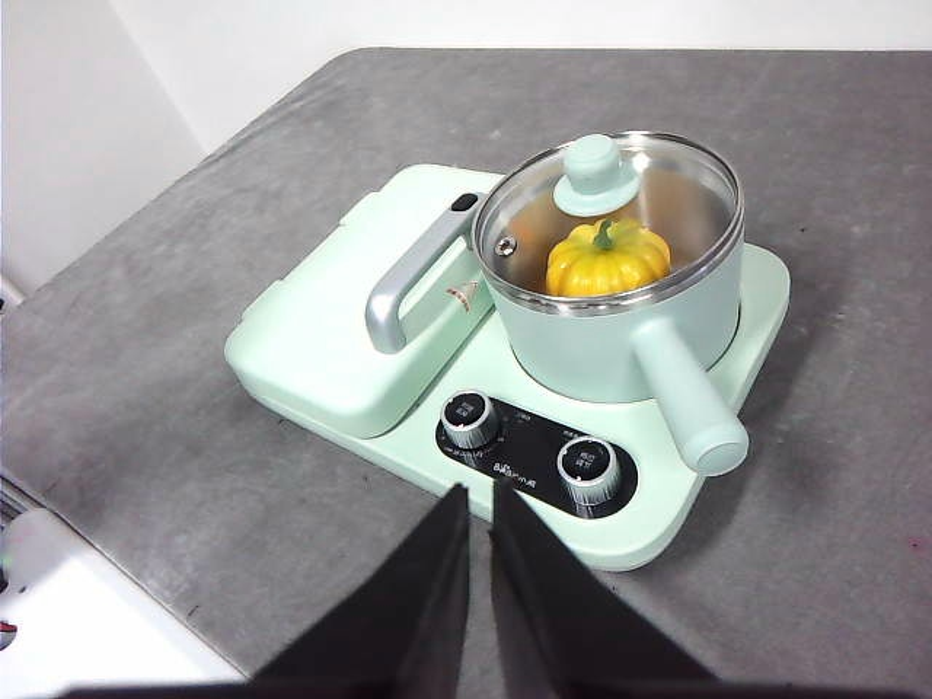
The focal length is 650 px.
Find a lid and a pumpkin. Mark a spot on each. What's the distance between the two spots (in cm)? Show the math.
Lid: at (661, 181), depth ≈ 41.7 cm
Pumpkin: at (606, 255), depth ≈ 41.9 cm
Offset in the image plane ≈ 5.8 cm
Depth offset = 41.9 - 41.7 = 0.2 cm
Distance = √(offset in the image plane² + depth offset²) = √(5.8² + 0.2²) = 5.8 cm
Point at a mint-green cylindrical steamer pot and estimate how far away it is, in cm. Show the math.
Location: (642, 342)
Opposite edges: (495, 306), (738, 302)
Size in the image = √((738 - 495)² + (306 - 302)²) = 243 px
Physical size ≈ 14.4 cm
Depth = focal length × physical size / size in the image = 650 × 14.4 / 243 = 38.5 cm
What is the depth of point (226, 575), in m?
0.46
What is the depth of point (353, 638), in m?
0.07
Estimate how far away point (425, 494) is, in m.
0.46
